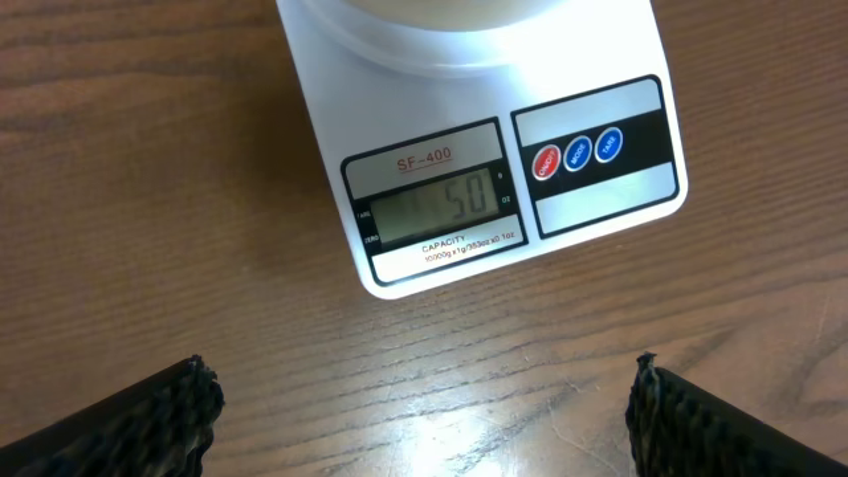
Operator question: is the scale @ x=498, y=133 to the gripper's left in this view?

Nope.

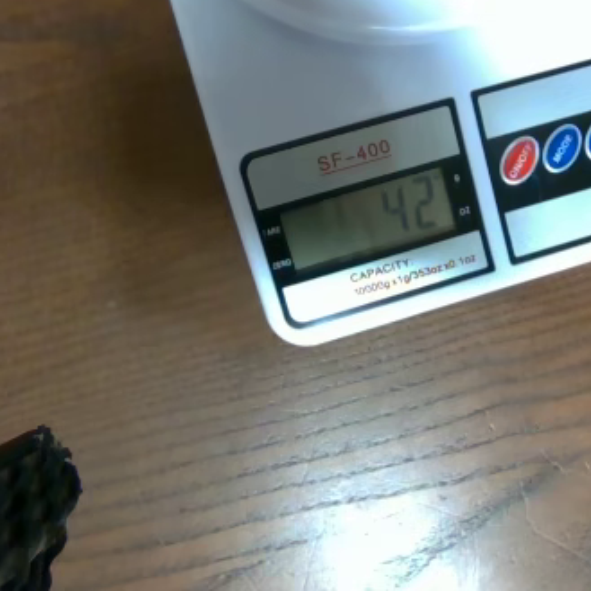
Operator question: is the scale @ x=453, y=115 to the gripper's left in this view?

Nope.

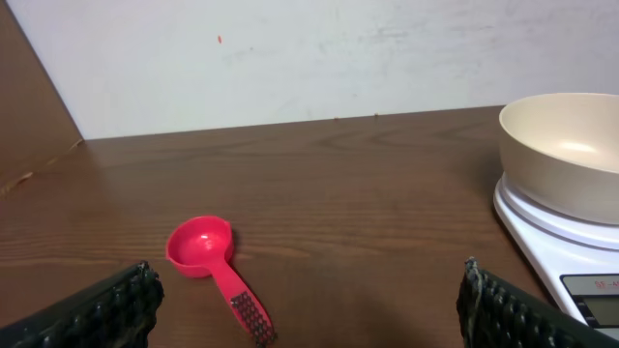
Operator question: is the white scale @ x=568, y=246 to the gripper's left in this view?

Nope.

